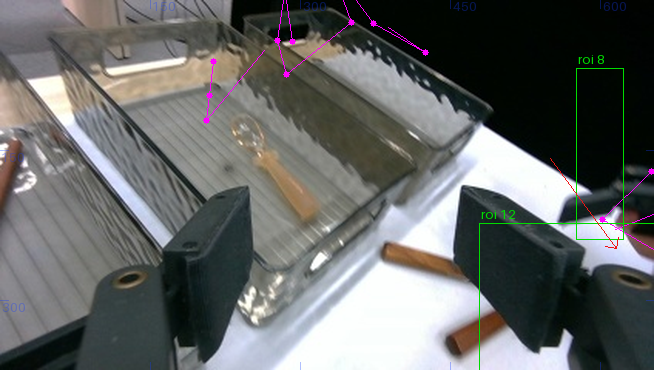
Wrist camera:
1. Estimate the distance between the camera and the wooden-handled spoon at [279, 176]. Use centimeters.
Approximately 31.1cm
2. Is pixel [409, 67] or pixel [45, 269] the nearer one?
Pixel [45, 269]
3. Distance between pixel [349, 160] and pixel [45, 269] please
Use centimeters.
Approximately 23.2cm
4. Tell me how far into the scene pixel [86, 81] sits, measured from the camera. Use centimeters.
Approximately 23.2cm
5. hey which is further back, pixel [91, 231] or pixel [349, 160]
Pixel [349, 160]
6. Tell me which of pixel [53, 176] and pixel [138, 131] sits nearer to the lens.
Pixel [138, 131]
